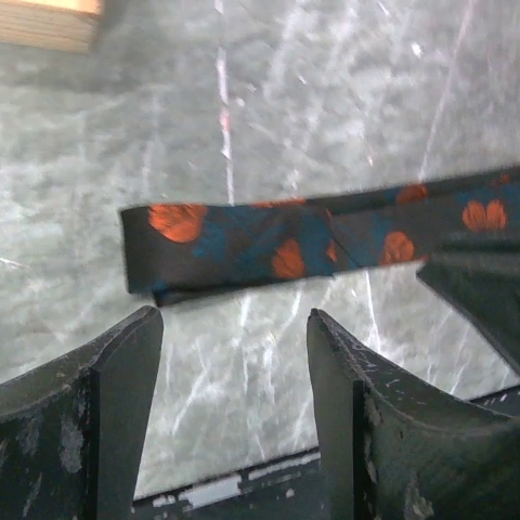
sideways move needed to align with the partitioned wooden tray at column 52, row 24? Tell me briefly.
From here, 2.5 inches to the left.

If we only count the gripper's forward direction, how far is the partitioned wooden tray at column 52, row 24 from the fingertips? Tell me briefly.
Around 3.4 inches forward.

